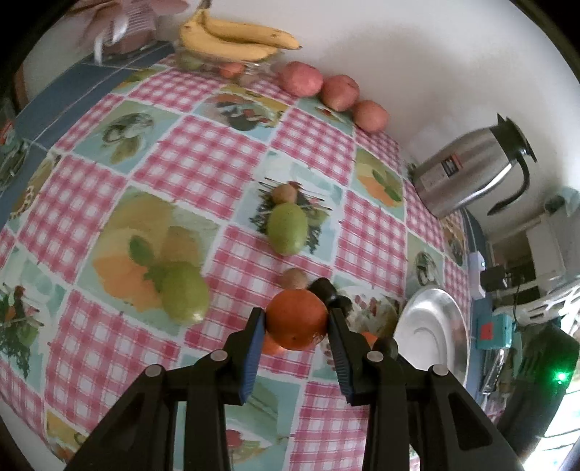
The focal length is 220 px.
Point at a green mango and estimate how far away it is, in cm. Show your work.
Position in the image: (286, 229)
Edge pixels: (287, 203), (287, 255)
Apparent size = 255 − 203 = 52 px
Physical size ≈ 4.9 cm
Depth = focal length × physical size / apparent size = 220 × 4.9 / 52 = 20.7 cm
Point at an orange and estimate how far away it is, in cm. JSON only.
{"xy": [297, 317], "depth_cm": 11.0}
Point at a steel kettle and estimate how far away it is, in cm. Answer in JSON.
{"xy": [472, 166], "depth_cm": 28.5}
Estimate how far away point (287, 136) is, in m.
0.283
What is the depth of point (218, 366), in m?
0.070
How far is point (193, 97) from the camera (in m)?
0.239
